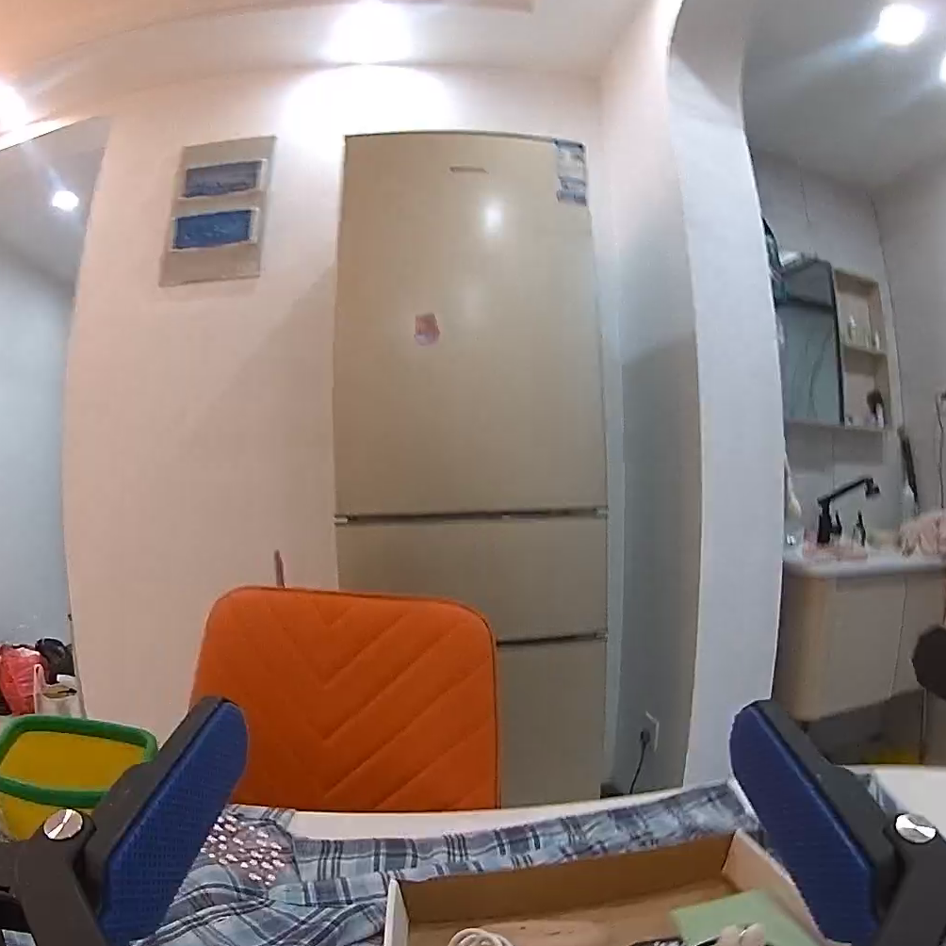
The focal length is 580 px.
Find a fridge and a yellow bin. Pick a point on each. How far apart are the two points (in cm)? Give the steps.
Fridge: at (468, 336), depth ≈ 106.4 cm
Yellow bin: at (44, 766), depth ≈ 33.6 cm
Gap in the image plane ≈ 64.8 cm
Depth gap = 106.4 - 33.6 = 72.8 cm
Straight-line distance = √(gap in the image plane² + depth gap²) = √(64.8² + 72.8²) = 97.5 cm
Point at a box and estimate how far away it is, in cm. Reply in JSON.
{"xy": [630, 893], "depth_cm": 33.4}
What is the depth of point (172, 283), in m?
1.431
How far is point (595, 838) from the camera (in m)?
0.415
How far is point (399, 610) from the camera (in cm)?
56.4
